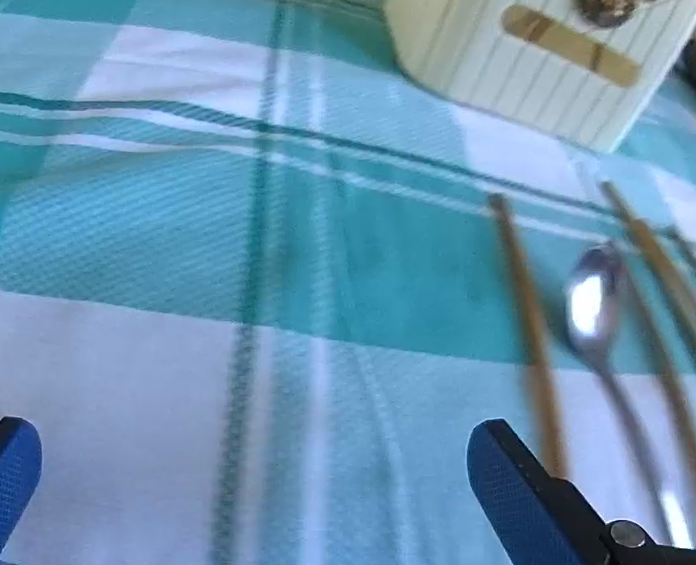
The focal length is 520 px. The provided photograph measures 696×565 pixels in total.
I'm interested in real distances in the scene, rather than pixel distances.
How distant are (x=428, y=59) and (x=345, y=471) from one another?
0.708 ft

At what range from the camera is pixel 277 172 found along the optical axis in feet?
0.617

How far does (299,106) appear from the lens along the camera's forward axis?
0.723ft

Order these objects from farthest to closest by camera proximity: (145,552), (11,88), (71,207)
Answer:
(11,88) → (71,207) → (145,552)

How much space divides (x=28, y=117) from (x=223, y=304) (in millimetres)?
114

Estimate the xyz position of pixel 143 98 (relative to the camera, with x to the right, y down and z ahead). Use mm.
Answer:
(-82, -77, 192)

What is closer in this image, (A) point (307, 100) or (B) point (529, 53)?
(A) point (307, 100)

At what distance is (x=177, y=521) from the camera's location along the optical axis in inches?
4.23

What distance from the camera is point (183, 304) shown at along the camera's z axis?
143 millimetres

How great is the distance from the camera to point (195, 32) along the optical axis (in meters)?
0.237

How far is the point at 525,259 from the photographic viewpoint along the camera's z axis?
0.208 m

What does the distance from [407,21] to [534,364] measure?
0.205 m

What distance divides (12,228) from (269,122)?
11.2 cm

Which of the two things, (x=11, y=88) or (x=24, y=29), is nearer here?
(x=11, y=88)

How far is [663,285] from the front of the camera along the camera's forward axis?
0.236 meters

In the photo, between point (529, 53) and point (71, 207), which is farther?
point (529, 53)

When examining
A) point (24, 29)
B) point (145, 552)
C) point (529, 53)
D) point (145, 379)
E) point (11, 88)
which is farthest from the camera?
point (529, 53)

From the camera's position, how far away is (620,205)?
26.4 centimetres

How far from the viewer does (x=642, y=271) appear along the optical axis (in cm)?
23.6

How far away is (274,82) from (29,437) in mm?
189

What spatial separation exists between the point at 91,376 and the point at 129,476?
0.096ft

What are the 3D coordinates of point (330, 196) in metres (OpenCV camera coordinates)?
(-0.006, -0.032, 0.190)

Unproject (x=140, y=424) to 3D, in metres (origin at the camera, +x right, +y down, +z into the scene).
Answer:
(-0.051, 0.036, 0.118)
